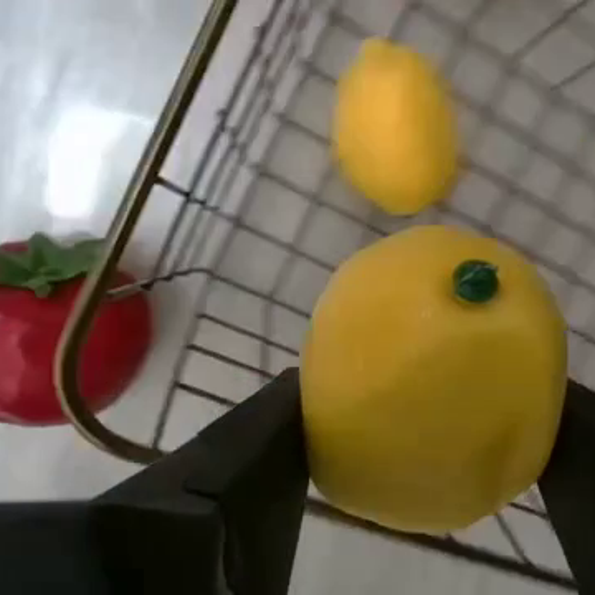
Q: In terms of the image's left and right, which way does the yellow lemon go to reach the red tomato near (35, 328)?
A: Left
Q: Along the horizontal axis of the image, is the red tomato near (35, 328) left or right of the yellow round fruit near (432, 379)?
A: Left
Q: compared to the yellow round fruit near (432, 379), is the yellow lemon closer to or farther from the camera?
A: Farther
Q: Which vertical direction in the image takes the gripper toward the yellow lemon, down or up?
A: Up
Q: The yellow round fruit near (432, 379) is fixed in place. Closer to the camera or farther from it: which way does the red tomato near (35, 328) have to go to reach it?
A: Closer
